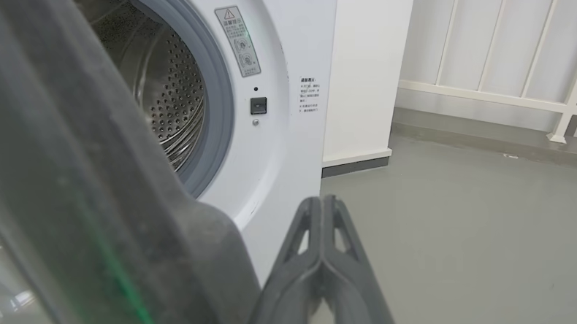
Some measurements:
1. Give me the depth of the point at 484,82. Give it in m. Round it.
roughly 1.78 metres
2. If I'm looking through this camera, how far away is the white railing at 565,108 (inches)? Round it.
roughly 62 inches
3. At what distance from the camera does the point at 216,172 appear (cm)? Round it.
roughly 50 centimetres
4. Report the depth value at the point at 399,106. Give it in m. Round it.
roughly 1.96 metres
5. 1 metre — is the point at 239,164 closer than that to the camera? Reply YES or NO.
YES
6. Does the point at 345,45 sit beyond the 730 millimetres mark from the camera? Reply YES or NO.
YES
